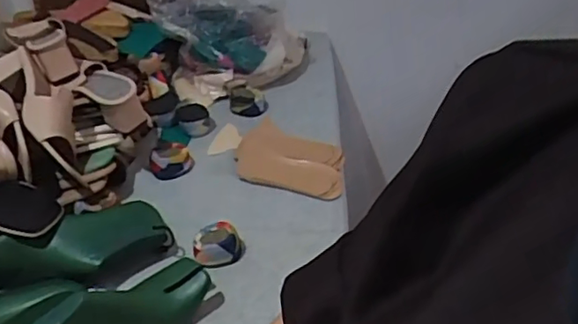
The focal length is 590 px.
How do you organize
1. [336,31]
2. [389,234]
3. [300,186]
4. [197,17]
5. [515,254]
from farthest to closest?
[336,31] → [197,17] → [300,186] → [389,234] → [515,254]

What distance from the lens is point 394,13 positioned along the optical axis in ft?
4.242

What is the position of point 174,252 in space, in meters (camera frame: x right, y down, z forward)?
(-0.152, 0.119, 0.781)

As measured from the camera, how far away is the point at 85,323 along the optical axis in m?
0.627

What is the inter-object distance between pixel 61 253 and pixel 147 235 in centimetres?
10.4

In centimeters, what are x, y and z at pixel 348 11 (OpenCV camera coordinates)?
(12.2, -30.9, 120.9)

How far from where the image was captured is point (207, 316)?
703 millimetres

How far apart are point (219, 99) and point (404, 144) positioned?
0.618 m

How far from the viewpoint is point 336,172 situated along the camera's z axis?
880 millimetres

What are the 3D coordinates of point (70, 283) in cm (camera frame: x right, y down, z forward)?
(-26.3, 14.6, 71.0)

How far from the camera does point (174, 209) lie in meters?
0.823

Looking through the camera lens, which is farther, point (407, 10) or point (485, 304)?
point (407, 10)

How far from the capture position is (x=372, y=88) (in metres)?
1.351

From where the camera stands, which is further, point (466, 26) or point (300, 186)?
point (466, 26)

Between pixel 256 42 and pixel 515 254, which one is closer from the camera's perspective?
pixel 515 254

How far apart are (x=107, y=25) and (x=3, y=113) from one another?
13.01 inches

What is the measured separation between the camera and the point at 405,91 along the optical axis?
4.673 feet

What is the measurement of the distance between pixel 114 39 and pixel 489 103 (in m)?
0.869

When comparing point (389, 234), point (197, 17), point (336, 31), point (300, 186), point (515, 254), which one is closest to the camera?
point (515, 254)

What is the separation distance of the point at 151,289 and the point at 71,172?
0.677 ft

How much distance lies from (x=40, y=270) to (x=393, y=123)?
3.068ft

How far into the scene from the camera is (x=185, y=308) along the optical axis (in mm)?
695

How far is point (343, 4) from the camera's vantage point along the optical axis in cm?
119.2
